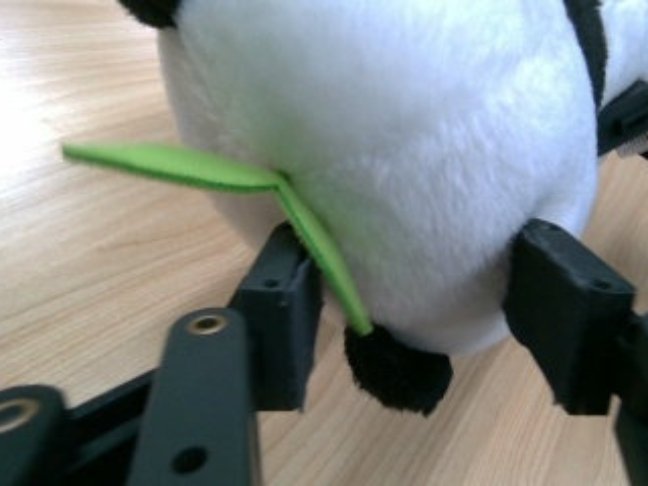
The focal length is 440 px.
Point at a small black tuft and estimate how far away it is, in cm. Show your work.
Location: (401, 373)
Edges: (379, 398), (403, 345)
Size in the image = √((403 − 379)² + (398 − 345)²) = 58 px
Actual size ≈ 1.7 cm
Distance from the camera = focal length × actual size / size in the image = 440 × 1.7 / 58 = 12.9 cm
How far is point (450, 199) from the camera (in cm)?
9.9
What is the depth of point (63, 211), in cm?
20.3
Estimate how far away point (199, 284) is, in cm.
20.3
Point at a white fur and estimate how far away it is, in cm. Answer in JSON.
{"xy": [410, 102], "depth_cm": 8.9}
